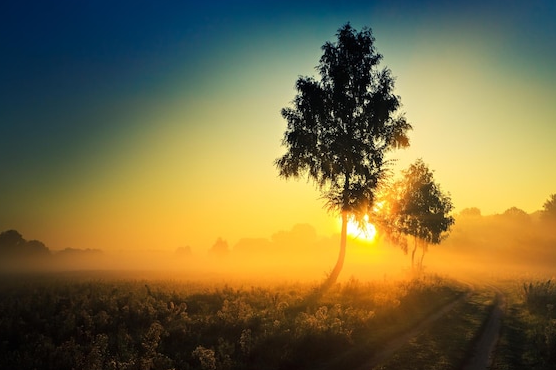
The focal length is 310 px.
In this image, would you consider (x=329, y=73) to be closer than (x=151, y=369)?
No

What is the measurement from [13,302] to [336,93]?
78.8 ft

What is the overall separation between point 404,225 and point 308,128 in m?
26.0

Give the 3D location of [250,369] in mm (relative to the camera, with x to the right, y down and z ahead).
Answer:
(-884, 5925, 9763)

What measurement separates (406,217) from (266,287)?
26.7 metres

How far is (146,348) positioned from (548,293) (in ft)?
94.4

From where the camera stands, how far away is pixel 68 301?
16911 millimetres

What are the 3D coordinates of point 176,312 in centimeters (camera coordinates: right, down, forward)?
(-509, 639, 1515)

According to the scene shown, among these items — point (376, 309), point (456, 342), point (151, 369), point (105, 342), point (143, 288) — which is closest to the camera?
point (151, 369)

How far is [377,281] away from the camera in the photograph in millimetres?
28495

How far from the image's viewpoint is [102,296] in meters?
17.3

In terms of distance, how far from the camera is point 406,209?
42942mm

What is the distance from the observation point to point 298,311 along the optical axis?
17.1m

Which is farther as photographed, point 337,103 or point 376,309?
point 337,103

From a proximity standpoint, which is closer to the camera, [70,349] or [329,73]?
[70,349]

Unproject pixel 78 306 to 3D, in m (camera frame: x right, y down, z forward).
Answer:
(-10.42, 6.34, 15.60)

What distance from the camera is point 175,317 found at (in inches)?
590

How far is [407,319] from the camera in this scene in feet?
57.7

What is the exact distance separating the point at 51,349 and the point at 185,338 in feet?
15.0

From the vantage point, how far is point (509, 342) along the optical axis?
14.3 meters

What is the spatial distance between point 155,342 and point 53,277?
148ft

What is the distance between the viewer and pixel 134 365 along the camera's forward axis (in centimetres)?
877

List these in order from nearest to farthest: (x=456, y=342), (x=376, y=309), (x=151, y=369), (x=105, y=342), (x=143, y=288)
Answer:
(x=151, y=369) → (x=105, y=342) → (x=456, y=342) → (x=376, y=309) → (x=143, y=288)
